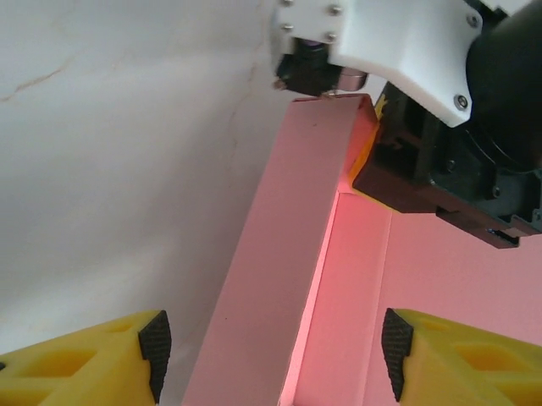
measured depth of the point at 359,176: 166 millimetres
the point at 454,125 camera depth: 117 millimetres
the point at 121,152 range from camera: 190 millimetres
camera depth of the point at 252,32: 251 millimetres
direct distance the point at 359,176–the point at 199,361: 111 millimetres
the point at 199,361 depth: 130 millimetres
